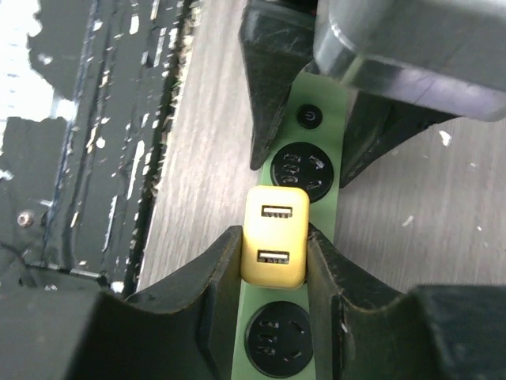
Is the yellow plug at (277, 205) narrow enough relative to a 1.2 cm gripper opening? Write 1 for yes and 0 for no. 0
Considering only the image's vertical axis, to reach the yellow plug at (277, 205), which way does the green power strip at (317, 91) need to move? down
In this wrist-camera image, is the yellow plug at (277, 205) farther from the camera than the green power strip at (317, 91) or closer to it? closer
